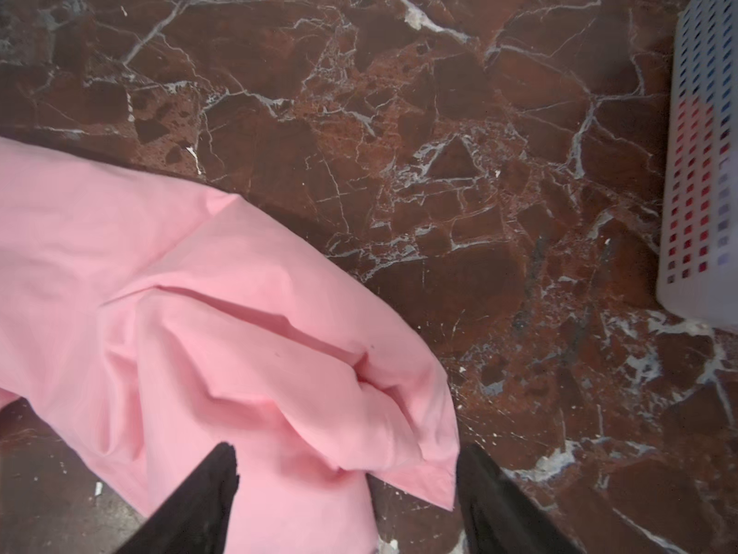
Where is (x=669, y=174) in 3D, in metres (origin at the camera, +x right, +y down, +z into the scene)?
(0.244, -0.078, 0.278)

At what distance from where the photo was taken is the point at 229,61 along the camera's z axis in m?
0.278

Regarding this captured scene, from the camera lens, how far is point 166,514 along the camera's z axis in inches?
2.48

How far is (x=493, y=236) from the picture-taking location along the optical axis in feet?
0.871

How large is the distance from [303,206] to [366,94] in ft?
0.379

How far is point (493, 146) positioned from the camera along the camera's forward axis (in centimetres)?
28.4

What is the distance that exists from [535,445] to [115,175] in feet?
1.178

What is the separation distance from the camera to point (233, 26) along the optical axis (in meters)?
0.287

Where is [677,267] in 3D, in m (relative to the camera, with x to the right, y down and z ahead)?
(0.219, -0.007, 0.243)

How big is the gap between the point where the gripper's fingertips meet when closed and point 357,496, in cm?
11.0

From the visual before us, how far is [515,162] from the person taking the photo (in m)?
0.283

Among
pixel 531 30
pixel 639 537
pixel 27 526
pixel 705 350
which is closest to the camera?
pixel 27 526

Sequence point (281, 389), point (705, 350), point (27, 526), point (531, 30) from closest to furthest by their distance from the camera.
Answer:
point (281, 389)
point (27, 526)
point (705, 350)
point (531, 30)

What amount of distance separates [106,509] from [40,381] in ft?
0.301

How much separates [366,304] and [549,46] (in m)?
0.304

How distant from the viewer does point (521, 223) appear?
0.888 feet

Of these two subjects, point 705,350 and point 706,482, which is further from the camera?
point 705,350

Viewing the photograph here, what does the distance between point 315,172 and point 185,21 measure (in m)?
0.194

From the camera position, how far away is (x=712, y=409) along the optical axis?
25.2cm

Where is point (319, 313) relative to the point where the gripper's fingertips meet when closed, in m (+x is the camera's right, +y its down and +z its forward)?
(-0.021, -0.030, 0.093)

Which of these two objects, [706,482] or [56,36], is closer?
[706,482]

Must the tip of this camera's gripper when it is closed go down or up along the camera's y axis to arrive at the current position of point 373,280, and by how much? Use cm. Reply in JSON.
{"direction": "up", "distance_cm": 4.8}

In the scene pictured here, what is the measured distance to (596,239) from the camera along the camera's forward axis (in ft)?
0.898

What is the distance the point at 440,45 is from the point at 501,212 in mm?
163

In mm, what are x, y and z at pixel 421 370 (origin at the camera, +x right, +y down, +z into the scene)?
(32, 55, 200)

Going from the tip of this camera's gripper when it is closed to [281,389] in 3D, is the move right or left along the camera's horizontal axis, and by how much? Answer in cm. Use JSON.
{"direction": "left", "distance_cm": 3.9}

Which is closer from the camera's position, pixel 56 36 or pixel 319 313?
pixel 319 313
